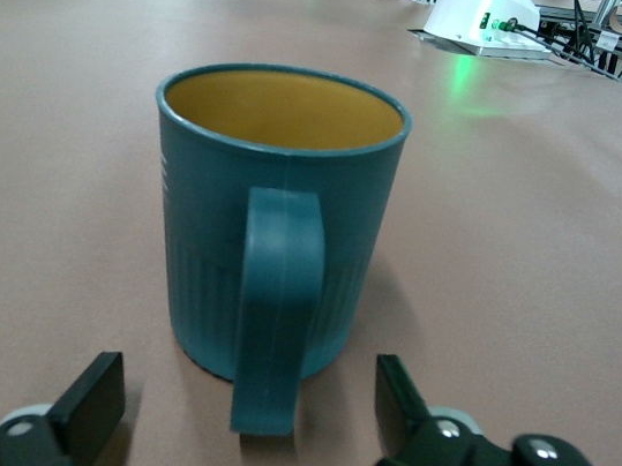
How far left/right must the TCP travel to sit in line with the cup near (x=282, y=155) in mm?
=> Right by 11mm.
